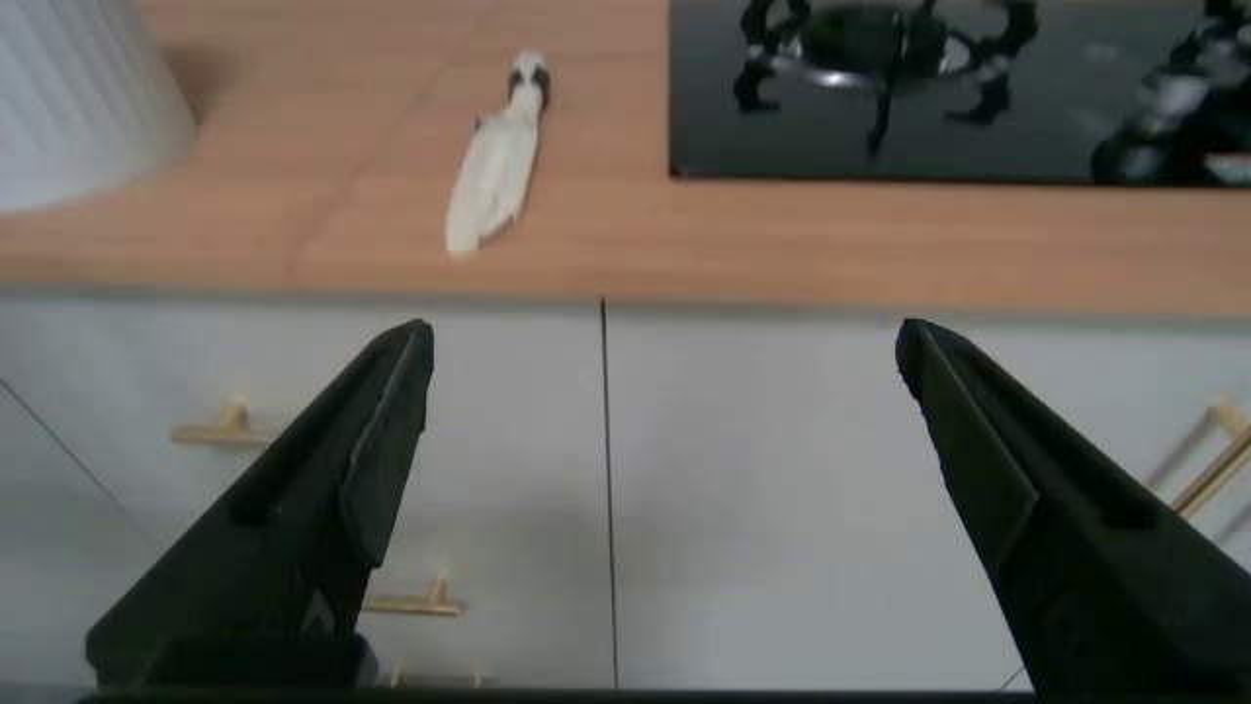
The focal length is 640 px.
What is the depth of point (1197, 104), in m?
0.397
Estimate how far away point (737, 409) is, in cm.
36.3
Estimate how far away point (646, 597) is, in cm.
55.7
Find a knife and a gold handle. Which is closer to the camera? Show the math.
Knife: pixel (489, 194), depth: about 32.4 cm
Gold handle: pixel (227, 433), depth: about 40.2 cm
Compare the depths: 32.4 < 40.2
Closer: knife
